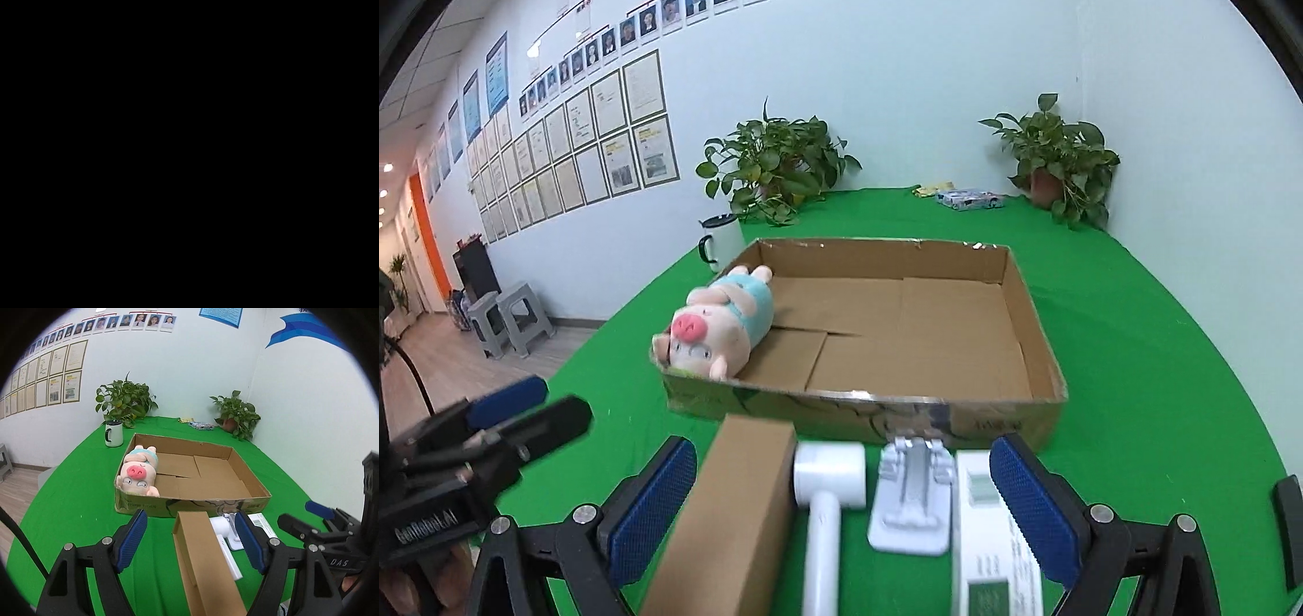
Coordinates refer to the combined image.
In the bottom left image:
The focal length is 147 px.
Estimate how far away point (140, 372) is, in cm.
96.6
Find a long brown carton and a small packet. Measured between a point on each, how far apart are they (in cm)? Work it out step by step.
Long brown carton: pixel (203, 559), depth ≈ 20.8 cm
Small packet: pixel (201, 426), depth ≈ 108.0 cm
Gap in the image plane ≈ 49.9 cm
Depth gap = 108.0 − 20.8 = 87.2 cm
Distance = √(gap in the image plane² + depth gap²) = √(49.9² + 87.2²) = 100.5 cm
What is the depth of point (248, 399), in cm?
120.6
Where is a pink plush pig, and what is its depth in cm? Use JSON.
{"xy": [138, 471], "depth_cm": 30.3}
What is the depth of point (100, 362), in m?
0.810
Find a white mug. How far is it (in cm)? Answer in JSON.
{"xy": [114, 433], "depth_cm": 54.9}
